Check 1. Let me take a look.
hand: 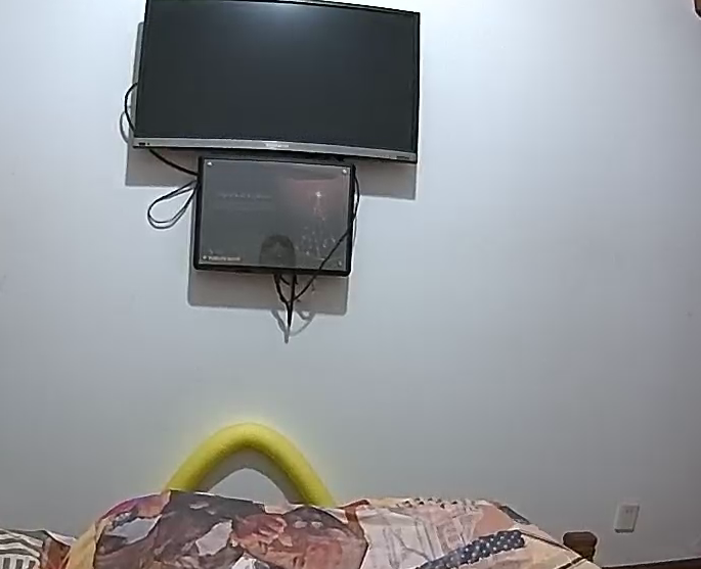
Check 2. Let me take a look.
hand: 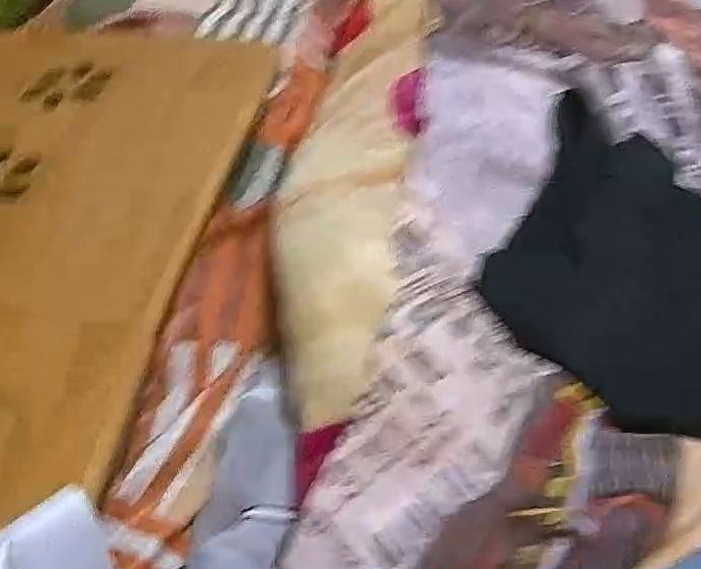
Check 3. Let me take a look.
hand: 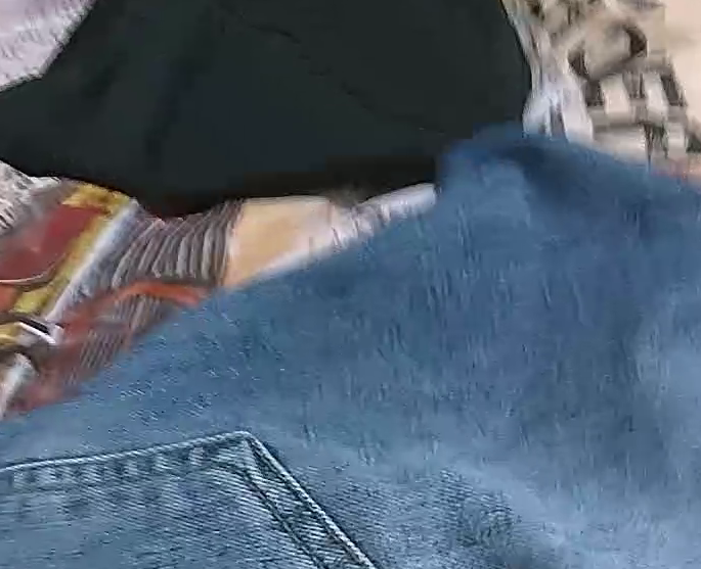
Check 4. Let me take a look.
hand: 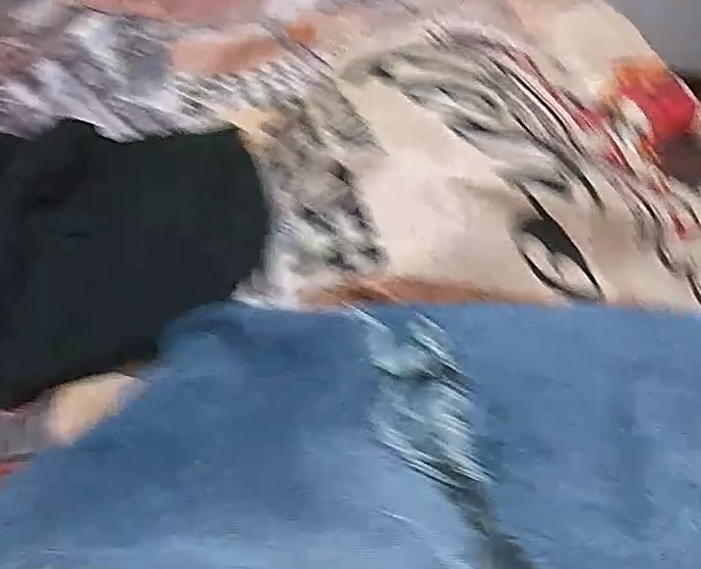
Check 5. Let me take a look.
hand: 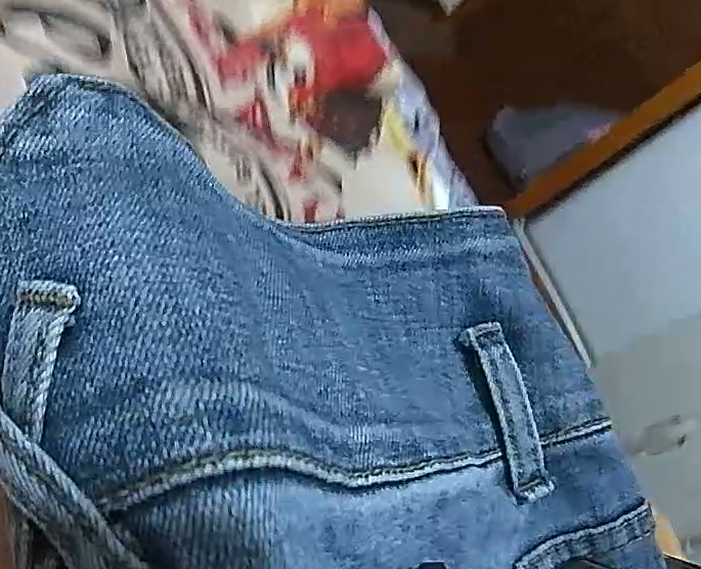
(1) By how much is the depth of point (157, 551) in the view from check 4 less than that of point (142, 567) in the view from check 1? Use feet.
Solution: 1.9 ft
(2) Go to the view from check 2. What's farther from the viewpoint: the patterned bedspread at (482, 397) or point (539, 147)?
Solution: Point (539, 147)
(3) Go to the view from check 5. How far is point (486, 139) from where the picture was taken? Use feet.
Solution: About 6.1 ft
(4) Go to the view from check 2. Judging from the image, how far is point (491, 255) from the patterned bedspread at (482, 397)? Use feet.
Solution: About 0.3 ft
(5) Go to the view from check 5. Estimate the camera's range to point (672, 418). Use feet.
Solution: About 3.1 ft
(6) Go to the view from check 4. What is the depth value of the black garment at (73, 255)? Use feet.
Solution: About 1.3 ft
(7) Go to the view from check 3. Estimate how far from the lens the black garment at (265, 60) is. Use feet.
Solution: About 1.0 ft
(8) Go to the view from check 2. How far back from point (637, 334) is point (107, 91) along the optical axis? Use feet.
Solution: About 0.4 ft
